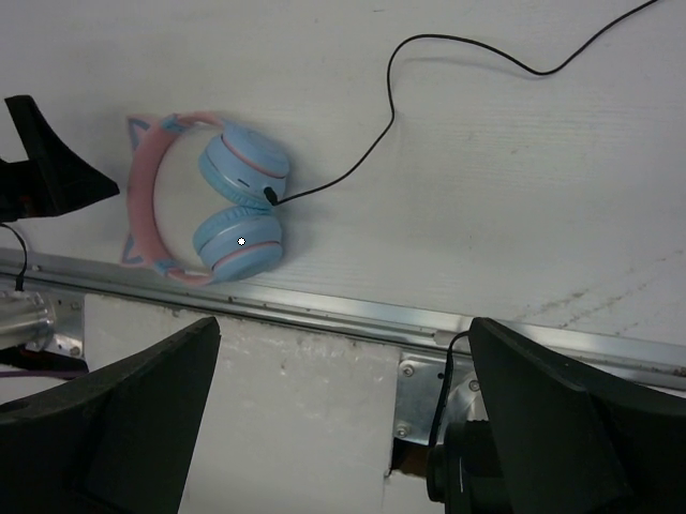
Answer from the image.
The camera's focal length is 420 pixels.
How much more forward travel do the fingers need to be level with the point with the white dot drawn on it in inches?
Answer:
Roughly 7.3 inches.
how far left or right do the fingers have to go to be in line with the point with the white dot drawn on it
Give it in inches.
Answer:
Looks like 3.6 inches left.
